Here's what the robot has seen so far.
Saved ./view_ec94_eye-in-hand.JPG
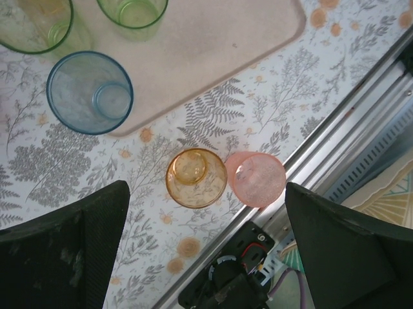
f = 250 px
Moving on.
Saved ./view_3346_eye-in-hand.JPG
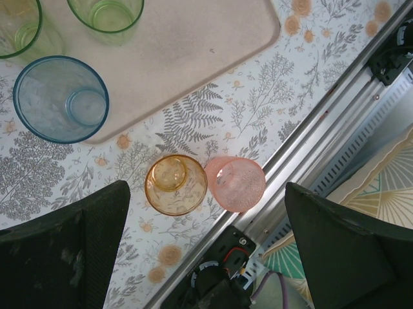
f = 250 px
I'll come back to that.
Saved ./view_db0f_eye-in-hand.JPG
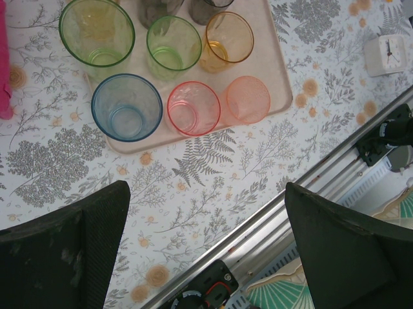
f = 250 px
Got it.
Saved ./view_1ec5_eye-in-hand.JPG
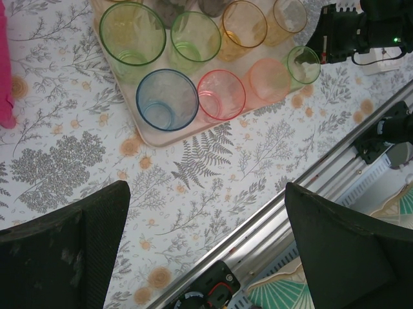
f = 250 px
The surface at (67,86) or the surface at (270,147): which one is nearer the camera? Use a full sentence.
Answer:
Of the surface at (67,86) and the surface at (270,147), the shallower in depth is the surface at (67,86).
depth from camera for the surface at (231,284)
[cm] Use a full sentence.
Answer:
The depth of the surface at (231,284) is 48.5 cm.
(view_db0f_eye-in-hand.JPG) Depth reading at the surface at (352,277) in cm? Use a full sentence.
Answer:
Looking through the camera, the surface at (352,277) is about 7.9 cm away.
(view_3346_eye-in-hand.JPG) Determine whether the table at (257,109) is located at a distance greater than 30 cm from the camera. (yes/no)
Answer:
yes
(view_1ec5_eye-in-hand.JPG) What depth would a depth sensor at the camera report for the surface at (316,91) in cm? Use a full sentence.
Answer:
The camera sees the surface at (316,91) at a depth of 57.5 cm.
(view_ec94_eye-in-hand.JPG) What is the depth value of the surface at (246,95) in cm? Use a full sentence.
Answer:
The range from the camera to the surface at (246,95) is 42.6 cm.
